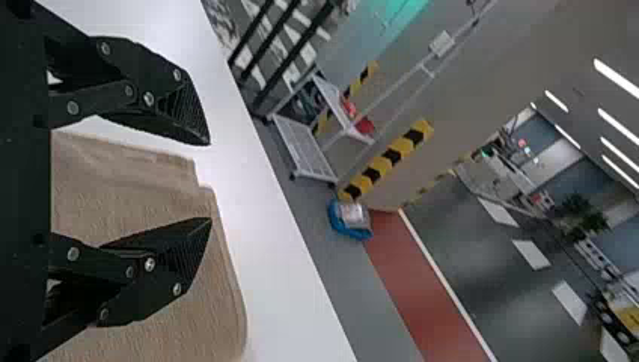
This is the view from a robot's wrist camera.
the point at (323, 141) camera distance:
254.8cm
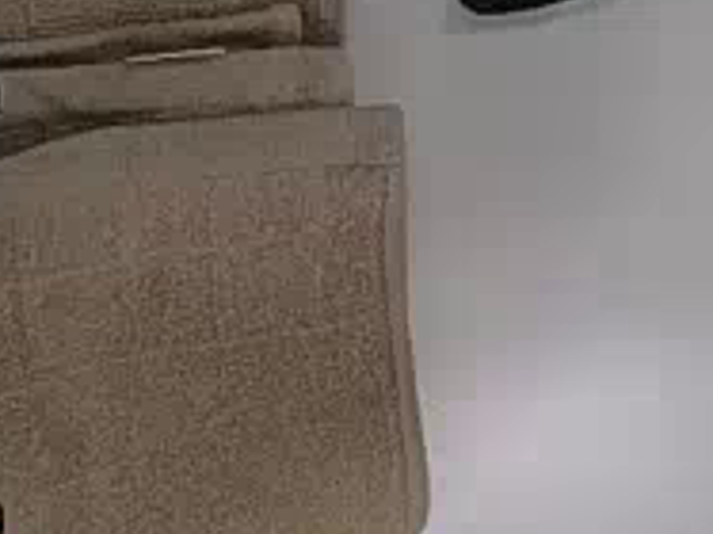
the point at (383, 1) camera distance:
28.7cm
